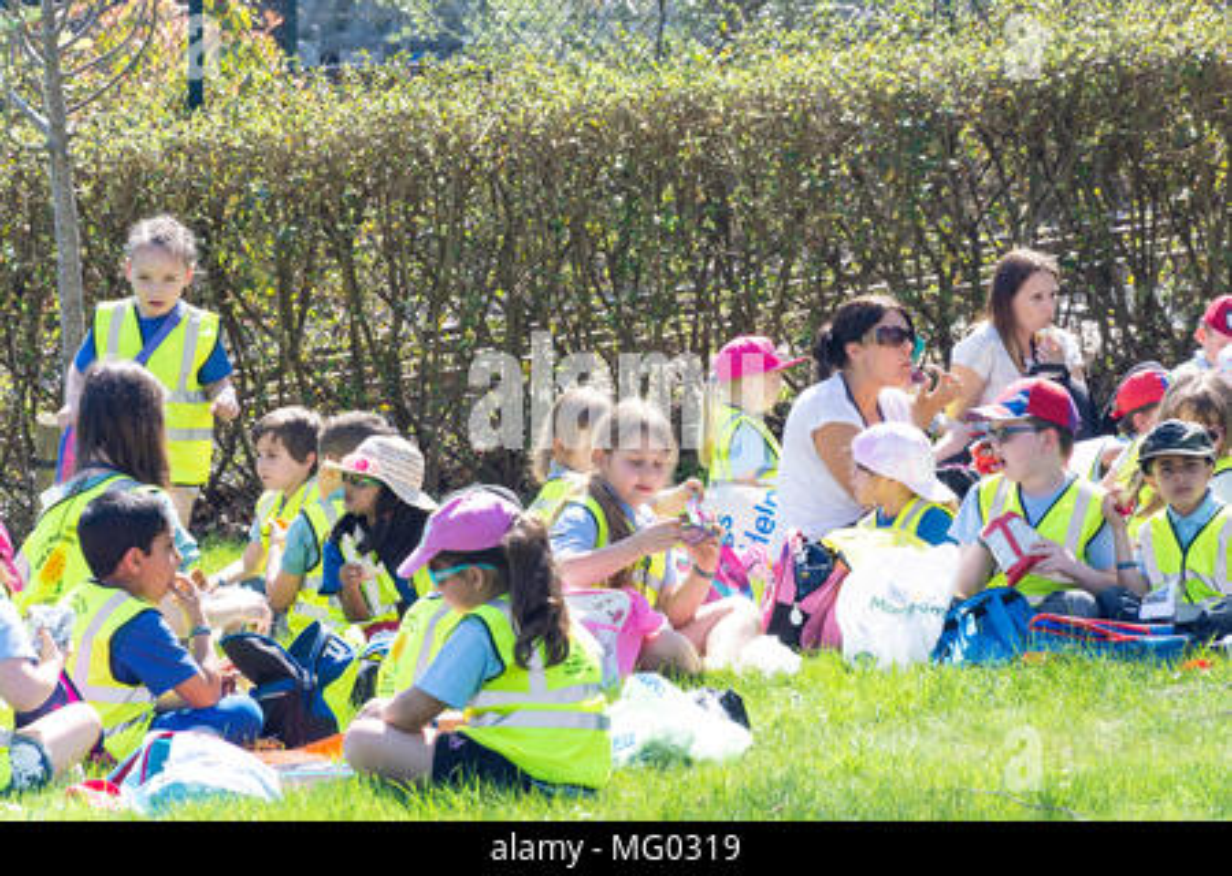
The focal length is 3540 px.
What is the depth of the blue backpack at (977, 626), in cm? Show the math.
Edge pixels: (936, 643), (1029, 642)
Physical size: about 32.2 cm
Apparent size = sqrt((1029 - 936)^2 + (643 - 642)^2) = 93 px
Depth = focal length * physical size / apparent size = 3540 * 32.2 / 93 = 1225.7 cm
